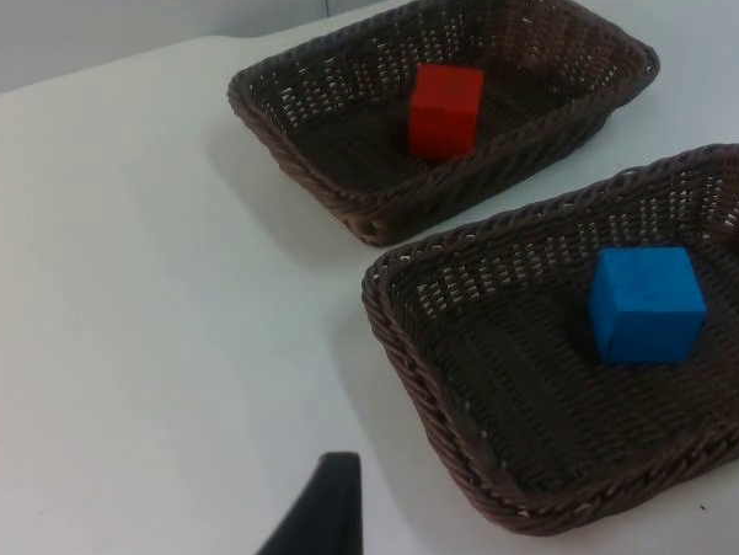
Estimate how far the spot at pixel (70, 410) lies from the spot at pixel (494, 243) in the physical scene. Approximately 0.279 m
The spot at pixel (70, 410) is how far from the camera? Approximately 0.464 m
Find the distance between the spot at pixel (494, 243) and the camera. Approximately 0.468 m
Which has the larger depth value, the spot at pixel (513, 183) or the spot at pixel (687, 527)? The spot at pixel (513, 183)
Depth reading at the spot at pixel (401, 217)? Approximately 0.514 m
Is the spot at pixel (529, 76) at less than 1 m from the camera? Return a boolean. True
Depth reading at the spot at pixel (490, 202)? Approximately 0.571 m
Q: distance between the spot at pixel (490, 202) and the spot at pixel (401, 217)? Approximately 0.091 m
